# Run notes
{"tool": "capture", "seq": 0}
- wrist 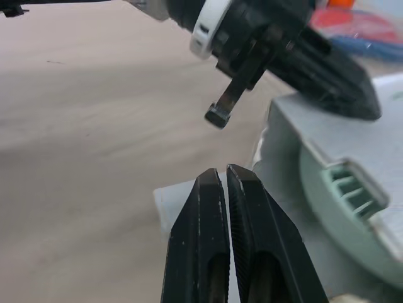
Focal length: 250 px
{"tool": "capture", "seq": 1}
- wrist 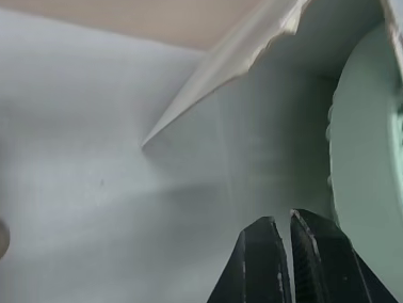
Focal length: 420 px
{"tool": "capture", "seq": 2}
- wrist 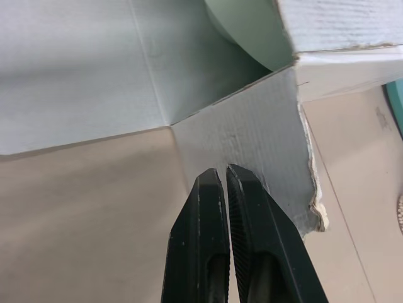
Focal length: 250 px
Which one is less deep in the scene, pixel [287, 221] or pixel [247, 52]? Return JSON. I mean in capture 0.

{"estimate": "pixel [287, 221]"}

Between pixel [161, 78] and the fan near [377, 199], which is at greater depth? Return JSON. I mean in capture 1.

{"estimate": "pixel [161, 78]"}

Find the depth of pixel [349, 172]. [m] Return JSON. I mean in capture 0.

{"estimate_m": 0.126}

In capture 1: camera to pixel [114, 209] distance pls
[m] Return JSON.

{"estimate_m": 0.134}

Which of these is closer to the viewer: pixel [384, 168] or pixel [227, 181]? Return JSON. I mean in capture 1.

{"estimate": "pixel [384, 168]"}

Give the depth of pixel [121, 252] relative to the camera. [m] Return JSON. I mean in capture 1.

{"estimate_m": 0.130}

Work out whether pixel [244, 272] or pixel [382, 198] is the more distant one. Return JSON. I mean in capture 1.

{"estimate": "pixel [382, 198]"}

